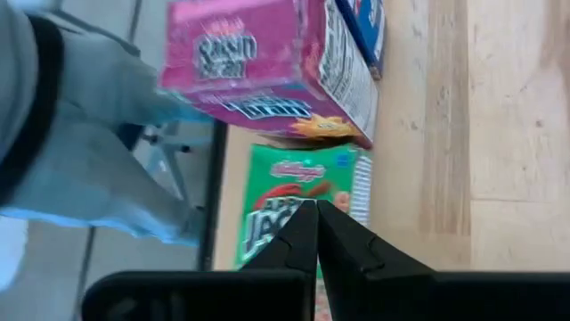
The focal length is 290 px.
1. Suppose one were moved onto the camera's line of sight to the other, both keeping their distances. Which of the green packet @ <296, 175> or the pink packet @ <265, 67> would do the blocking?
the pink packet
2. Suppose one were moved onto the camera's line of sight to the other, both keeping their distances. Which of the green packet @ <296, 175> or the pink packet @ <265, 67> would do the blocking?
the pink packet
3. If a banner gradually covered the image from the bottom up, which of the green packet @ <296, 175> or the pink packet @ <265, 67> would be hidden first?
the green packet
